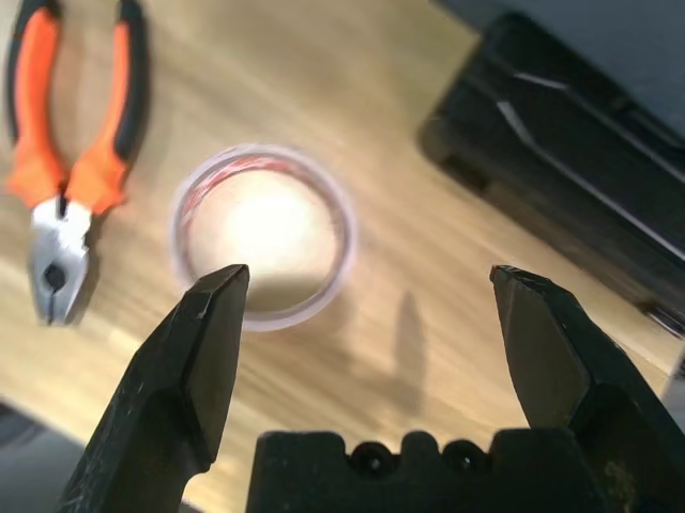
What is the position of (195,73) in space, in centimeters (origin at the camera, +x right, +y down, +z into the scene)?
(-7.1, -9.1, 21.1)

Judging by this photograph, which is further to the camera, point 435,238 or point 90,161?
point 435,238

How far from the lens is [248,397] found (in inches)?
8.10

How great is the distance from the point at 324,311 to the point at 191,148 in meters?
0.105

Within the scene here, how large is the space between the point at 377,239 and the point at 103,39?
167 millimetres

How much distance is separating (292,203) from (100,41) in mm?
122

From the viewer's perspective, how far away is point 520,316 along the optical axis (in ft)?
0.361

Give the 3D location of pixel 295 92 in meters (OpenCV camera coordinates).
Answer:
(-0.021, -0.084, 0.218)

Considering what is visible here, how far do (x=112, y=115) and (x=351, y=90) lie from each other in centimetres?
11.6

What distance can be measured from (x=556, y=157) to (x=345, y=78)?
112 mm

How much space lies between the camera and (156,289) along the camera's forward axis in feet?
0.664

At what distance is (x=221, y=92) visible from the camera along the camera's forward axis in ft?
0.696

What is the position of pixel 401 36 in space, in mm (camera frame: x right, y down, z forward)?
(35, -118, 228)

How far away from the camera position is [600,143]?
0.677 feet

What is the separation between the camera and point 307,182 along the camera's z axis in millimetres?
216

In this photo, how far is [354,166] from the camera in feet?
0.723

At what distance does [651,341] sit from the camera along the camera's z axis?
241mm

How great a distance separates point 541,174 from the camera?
7.99 inches

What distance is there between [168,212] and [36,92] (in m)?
0.078
